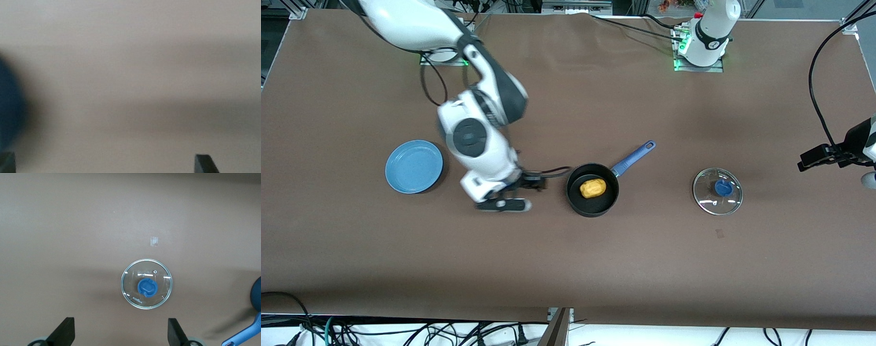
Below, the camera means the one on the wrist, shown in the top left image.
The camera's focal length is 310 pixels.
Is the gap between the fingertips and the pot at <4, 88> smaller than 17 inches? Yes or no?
Yes
